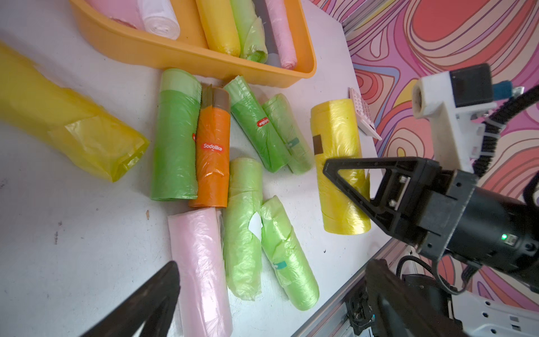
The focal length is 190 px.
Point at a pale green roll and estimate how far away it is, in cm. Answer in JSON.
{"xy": [281, 246], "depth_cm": 26.0}
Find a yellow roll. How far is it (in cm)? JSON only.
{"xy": [334, 124], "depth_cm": 19.3}
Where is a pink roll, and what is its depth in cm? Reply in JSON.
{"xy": [193, 227], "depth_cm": 19.4}
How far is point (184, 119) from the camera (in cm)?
21.9
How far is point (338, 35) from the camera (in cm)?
63.8
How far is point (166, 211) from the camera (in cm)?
22.0
